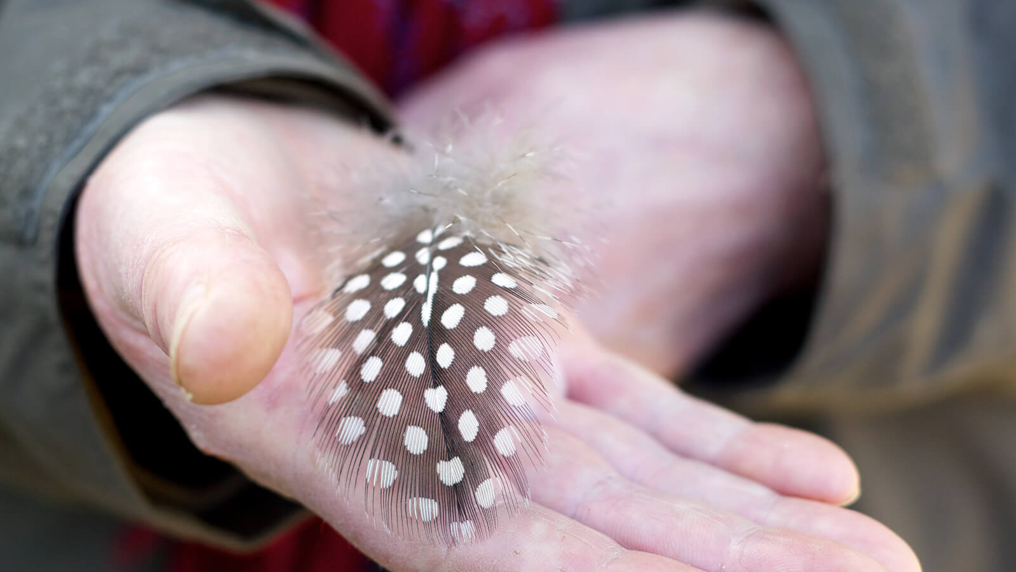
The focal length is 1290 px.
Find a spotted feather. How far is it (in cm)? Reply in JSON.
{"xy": [438, 378], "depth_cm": 25.5}
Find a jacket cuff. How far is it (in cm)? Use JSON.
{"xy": [36, 243], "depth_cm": 26.1}
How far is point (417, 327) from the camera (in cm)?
26.2
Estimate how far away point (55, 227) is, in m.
0.258
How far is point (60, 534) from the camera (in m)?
0.374
